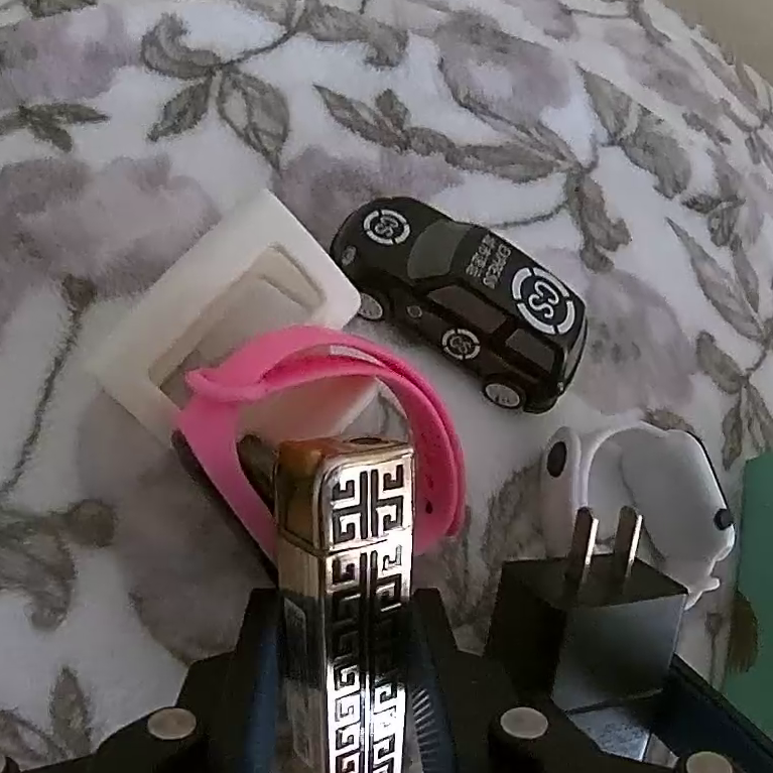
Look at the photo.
Length of the small black toy car?
Answer:
2.7 in
Pick the nearer of the pink watch and the small black toy car.
Answer:
the pink watch
Work out how far the pink watch located at [298, 355] is from the small black toy car located at [449, 282].
Answer:
2.0 in
